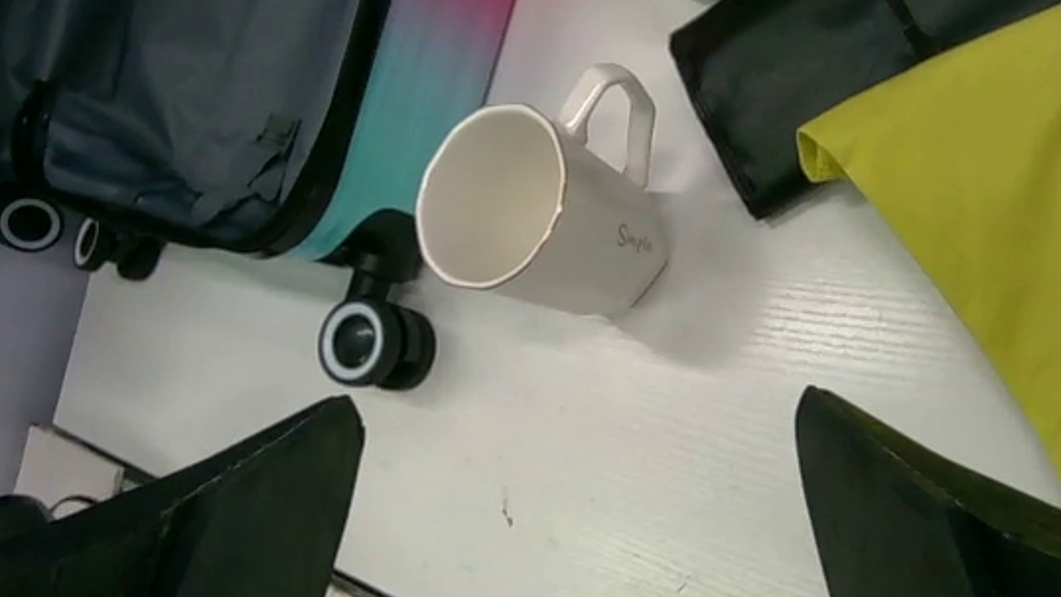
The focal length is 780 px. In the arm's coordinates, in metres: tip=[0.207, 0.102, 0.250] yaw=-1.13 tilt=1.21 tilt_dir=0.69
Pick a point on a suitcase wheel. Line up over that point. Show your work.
Suitcase wheel: pixel (375, 341)
Going straight down, the gripper lands at: (887, 458)
Gap right in the image ~ -0.271 m
Gap up in the image ~ 0.076 m
Image right, in the arm's axes = (cos(yaw), sin(yaw)) = (cos(-1.13), sin(-1.13)) = (0.427, -0.904)
Image up, in the arm's axes = (-sin(yaw), cos(yaw)) = (0.904, 0.427)
Move = gap right * image right + gap up * image up = -0.271 * (0.427, -0.904) + 0.076 * (0.904, 0.427) = (-0.047, 0.277) m
New position = tip + move = (0.207, 0.102) + (-0.047, 0.277) = (0.160, 0.379) m
Distance to move = sqrt((-0.047)**2 + 0.277**2) = 0.281 m
Lined up before the move (within 0.02 m)? 0.281 >= 0.02, so no
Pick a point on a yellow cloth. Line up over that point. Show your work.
Yellow cloth: pixel (1046, 164)
Going straight down, the gripper lands at: (887, 458)
Gap right in the image ~ 0.080 m
Gap up in the image ~ 0.103 m
Image right, in the arm's axes = (cos(yaw), sin(yaw)) = (cos(-1.13), sin(-1.13)) = (0.427, -0.904)
Image up, in the arm's axes = (-sin(yaw), cos(yaw)) = (0.904, 0.427)
Move = gap right * image right + gap up * image up = 0.080 * (0.427, -0.904) + 0.103 * (0.904, 0.427) = (0.127, -0.028) m
New position = tip + move = (0.207, 0.102) + (0.127, -0.028) = (0.334, 0.074) m
Distance to move = sqrt(0.127**2 + (-0.028)**2) = 0.130 m
Lined up before the move (within 0.02 m)? 0.130 >= 0.02, so no
